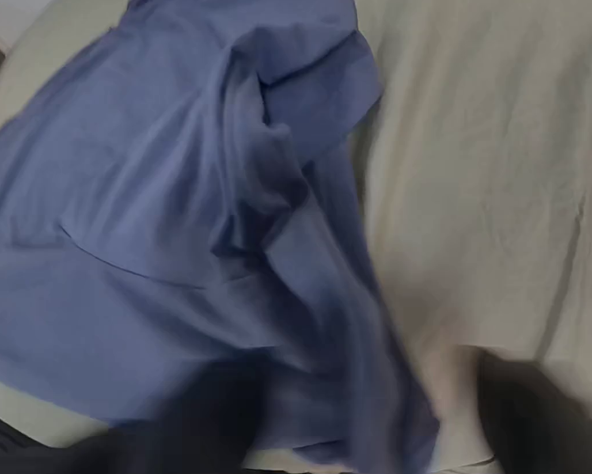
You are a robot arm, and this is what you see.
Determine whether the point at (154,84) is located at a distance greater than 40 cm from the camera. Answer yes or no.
no
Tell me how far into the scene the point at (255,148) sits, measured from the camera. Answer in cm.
roughly 14.6 cm
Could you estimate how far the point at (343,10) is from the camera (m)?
roughly 0.178 m
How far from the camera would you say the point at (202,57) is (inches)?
roughly 7.6 in
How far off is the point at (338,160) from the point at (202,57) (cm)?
roughly 12.5 cm
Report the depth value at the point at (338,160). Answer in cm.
roughly 14.9 cm
